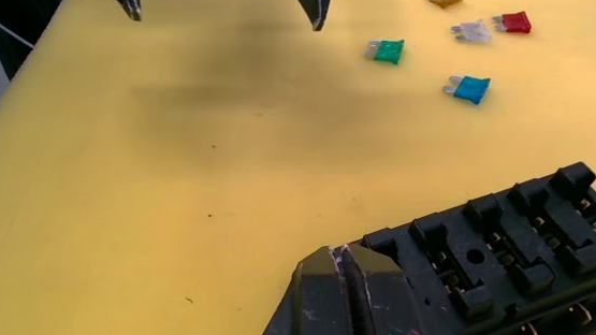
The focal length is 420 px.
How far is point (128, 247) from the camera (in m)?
0.148
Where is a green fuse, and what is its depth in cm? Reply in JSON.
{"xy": [380, 51], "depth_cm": 22.0}
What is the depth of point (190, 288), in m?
0.140
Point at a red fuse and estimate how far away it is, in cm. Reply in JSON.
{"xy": [515, 22], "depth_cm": 24.3}
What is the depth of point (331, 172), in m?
0.173
